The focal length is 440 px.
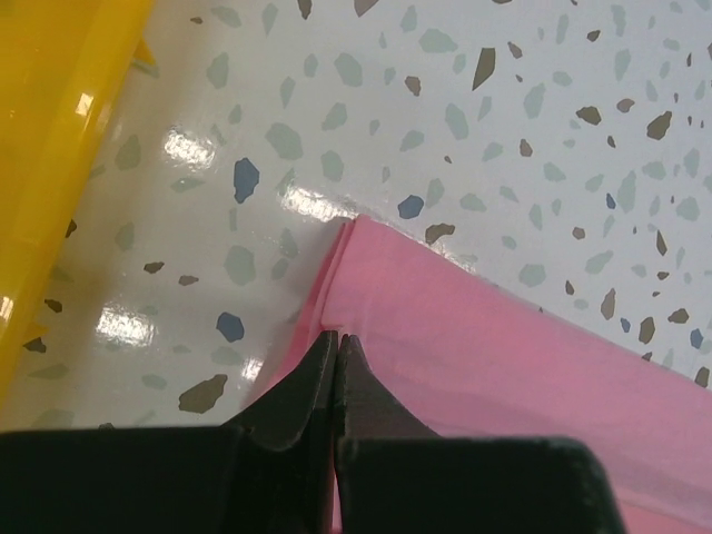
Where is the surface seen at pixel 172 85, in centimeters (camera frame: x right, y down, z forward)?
(-8.9, -8.6, 20.0)

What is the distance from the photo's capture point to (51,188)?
0.136 m

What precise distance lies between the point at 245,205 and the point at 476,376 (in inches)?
6.38

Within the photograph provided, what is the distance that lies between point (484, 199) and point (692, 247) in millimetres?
173

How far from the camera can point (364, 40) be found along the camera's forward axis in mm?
224

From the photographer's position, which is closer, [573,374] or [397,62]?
[397,62]

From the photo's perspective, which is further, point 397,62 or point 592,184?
point 592,184

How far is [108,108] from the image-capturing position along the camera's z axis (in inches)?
5.86

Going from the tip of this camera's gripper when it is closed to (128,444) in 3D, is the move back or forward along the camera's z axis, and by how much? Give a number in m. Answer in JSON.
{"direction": "back", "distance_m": 0.115}

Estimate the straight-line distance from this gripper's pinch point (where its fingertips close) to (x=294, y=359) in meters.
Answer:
0.087

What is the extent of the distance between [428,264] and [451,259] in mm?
16

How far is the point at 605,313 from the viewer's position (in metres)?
0.287

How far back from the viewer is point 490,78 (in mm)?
247

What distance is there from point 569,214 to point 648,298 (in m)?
0.091

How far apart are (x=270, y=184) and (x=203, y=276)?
0.056 meters

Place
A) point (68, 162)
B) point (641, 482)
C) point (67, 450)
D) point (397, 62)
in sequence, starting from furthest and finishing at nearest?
point (641, 482) > point (397, 62) > point (68, 162) > point (67, 450)

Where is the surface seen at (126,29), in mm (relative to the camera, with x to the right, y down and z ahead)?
(-78, -79, 141)

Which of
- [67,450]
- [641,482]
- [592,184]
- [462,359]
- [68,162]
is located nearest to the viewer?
[67,450]

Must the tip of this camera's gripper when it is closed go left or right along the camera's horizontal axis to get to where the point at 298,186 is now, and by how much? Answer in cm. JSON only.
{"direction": "left", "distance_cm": 2.5}

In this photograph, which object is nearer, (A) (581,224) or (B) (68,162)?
(B) (68,162)

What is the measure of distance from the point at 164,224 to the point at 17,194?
59mm

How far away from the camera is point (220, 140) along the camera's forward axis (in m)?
0.208

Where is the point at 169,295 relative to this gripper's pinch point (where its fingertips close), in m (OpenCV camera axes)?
(-0.085, -0.012, 0.060)

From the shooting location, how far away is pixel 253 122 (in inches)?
8.34

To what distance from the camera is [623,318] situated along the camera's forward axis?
29.2cm

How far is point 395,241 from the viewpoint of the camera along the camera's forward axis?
0.237m

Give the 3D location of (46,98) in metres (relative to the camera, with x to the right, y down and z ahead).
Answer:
(-0.137, -0.074, 0.185)
